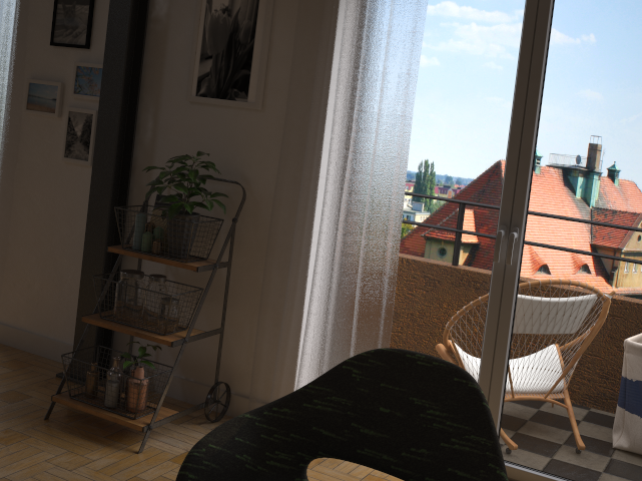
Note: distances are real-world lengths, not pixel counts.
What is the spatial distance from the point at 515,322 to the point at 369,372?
1.52 meters

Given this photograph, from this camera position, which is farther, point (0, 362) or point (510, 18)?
point (0, 362)

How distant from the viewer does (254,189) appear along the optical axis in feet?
13.3

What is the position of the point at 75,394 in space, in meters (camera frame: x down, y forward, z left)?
(0.65, 3.85, 1.05)

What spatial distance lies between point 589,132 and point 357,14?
108cm

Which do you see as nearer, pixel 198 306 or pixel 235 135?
pixel 198 306

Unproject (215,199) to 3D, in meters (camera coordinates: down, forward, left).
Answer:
(-0.18, 3.92, 0.46)

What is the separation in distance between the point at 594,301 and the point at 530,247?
0.33m

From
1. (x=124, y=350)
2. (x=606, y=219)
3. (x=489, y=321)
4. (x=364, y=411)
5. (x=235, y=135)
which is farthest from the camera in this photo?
(x=124, y=350)

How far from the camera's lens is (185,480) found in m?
2.17

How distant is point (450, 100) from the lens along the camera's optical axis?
3.84 metres

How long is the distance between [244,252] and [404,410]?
6.19 feet

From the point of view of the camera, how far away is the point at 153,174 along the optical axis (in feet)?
14.2

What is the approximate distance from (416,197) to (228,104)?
3.15 ft

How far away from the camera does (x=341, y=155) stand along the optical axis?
3.80 meters

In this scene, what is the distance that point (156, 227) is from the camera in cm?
399

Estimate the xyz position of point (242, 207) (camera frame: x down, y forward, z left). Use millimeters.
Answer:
(-151, 4094, 360)

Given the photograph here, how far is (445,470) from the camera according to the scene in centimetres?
222

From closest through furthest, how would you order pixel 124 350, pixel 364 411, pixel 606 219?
pixel 364 411 < pixel 606 219 < pixel 124 350

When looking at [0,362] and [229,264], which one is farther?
[0,362]

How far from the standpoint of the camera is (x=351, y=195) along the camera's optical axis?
3.74 meters

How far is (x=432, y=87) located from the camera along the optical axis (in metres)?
3.87

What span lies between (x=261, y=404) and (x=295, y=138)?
47.0 inches
